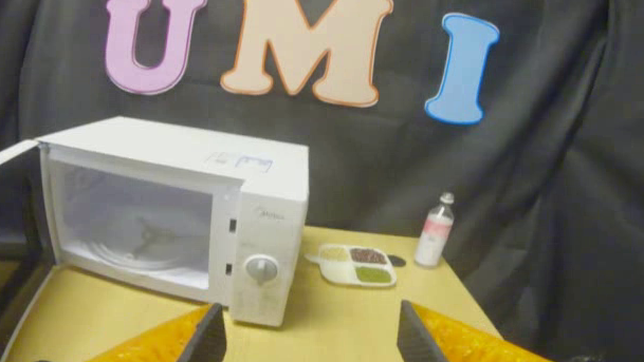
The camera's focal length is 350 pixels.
depth at the spot at pixel [392, 60] (cm) = 70.4
further back: the spot at pixel [168, 351] or the spot at pixel [155, 309] = spot at pixel [155, 309]
the spot at pixel [24, 202] distance from lens (cm) = 33.9
the spot at pixel [81, 310] compared to the spot at pixel [262, 110], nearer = spot at pixel [81, 310]
3D dist the spot at pixel [392, 60] to the spot at pixel [155, 309] (cm) = 72.6
